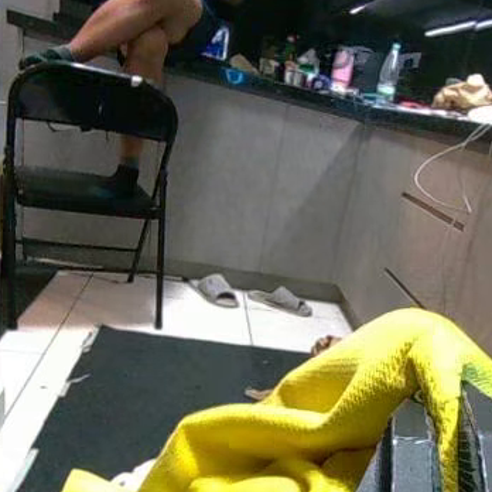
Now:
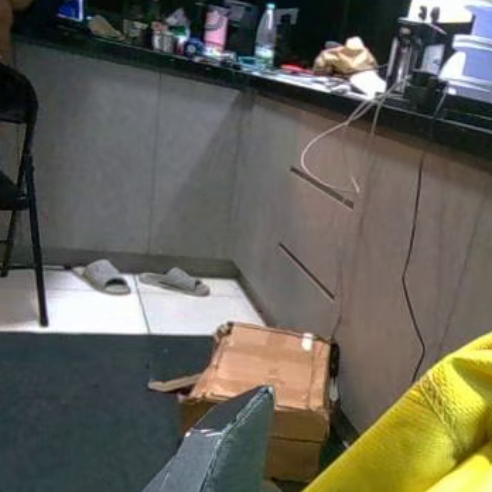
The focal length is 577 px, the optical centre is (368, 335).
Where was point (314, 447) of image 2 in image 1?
hidden
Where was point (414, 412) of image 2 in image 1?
moved
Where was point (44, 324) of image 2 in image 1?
[158, 327]
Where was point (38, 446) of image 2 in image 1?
[139, 435]
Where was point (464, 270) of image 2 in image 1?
out of view
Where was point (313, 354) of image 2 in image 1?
hidden
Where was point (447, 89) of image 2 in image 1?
out of view
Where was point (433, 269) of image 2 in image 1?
out of view
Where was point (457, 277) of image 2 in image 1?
out of view
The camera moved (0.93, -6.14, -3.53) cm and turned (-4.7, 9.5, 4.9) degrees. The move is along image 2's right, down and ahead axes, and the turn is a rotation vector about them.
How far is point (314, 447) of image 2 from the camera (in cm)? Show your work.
Match in image 1: hidden, so can't triangulate
Estimated depth ≈ 117.1 cm
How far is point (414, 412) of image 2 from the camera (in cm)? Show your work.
Match in image 1: it moved, so can't triangulate
Estimated depth ≈ 18.0 cm
